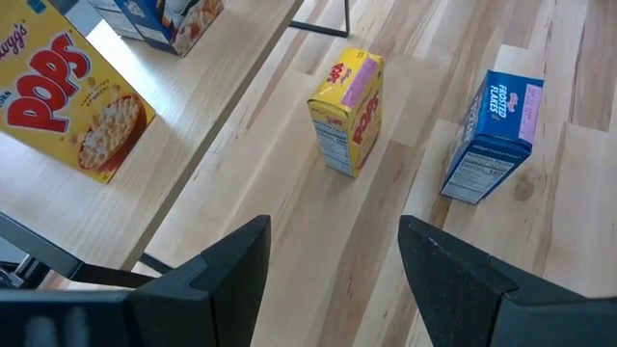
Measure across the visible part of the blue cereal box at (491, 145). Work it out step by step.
Physical span ~ 12.5 cm
Edge pixels: (478, 201), (510, 74)
Apparent span = sqrt((510 - 478)**2 + (201 - 74)**2) = 131 px
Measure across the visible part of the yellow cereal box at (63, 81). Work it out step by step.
Physical span ~ 7.1 cm
Edge pixels: (23, 140), (90, 44)
Apparent span = sqrt((90 - 23)**2 + (140 - 44)**2) = 117 px
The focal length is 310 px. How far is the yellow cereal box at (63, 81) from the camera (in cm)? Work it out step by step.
Distance from the camera = focal length * physical span / apparent span = 310 * 7.1 / 117 = 18.8 cm
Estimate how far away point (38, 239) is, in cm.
22.5
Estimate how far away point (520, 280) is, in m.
0.063
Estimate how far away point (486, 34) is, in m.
0.431
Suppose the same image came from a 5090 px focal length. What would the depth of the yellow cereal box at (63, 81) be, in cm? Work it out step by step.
Distance from the camera = focal length * physical span / apparent span = 5090 * 7.1 / 117 = 308.9 cm
